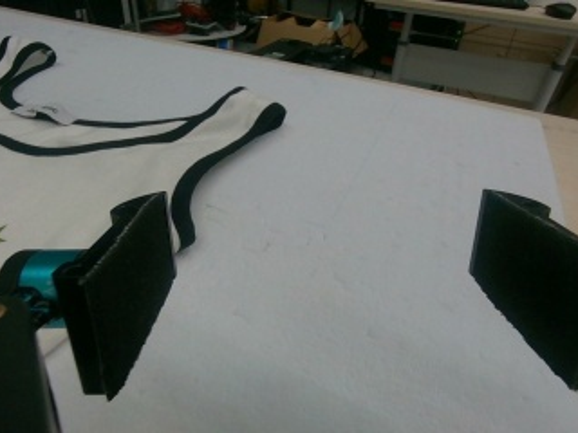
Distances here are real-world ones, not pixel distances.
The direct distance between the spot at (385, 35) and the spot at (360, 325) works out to 95.2 inches.
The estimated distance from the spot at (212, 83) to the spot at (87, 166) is 6.4 inches.
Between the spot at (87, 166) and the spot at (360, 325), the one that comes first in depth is the spot at (360, 325).
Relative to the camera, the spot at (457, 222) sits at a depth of 8.8 inches.
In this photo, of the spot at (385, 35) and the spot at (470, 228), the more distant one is the spot at (385, 35).
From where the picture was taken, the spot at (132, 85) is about 13.4 inches away.
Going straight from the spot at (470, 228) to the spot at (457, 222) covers 0.3 inches.
